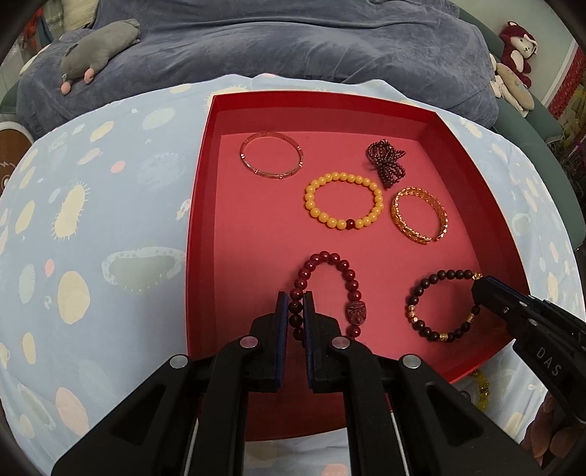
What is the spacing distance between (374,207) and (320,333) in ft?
0.413

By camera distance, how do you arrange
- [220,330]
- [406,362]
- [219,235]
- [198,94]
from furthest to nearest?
[198,94] → [219,235] → [220,330] → [406,362]

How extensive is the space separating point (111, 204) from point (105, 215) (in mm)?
13

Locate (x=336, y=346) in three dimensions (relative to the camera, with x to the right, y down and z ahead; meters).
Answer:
(0.015, 0.038, 0.073)

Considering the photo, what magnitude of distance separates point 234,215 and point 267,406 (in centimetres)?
13.2

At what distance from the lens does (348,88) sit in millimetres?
289

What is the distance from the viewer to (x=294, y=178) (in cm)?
18.9

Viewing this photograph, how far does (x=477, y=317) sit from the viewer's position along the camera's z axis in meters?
0.144

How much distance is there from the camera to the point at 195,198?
0.380ft

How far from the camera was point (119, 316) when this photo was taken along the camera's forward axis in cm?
12.2

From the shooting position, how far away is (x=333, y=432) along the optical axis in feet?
0.343

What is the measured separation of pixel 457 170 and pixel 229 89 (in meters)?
0.296

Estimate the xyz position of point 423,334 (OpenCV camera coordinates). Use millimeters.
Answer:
(93, 69, 135)

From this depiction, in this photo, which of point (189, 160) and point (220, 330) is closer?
point (220, 330)

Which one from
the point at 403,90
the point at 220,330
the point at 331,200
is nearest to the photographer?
the point at 220,330

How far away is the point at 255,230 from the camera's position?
0.537 ft

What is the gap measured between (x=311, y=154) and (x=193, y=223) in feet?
0.445

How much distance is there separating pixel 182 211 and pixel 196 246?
0.217 ft

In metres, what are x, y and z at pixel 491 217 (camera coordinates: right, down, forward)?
(0.181, -0.019, 0.150)

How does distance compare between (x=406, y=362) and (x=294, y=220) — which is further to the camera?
(x=294, y=220)

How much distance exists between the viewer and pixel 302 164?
0.197 meters

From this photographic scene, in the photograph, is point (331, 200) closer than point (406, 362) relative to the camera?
No

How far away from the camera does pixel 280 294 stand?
4.58 inches
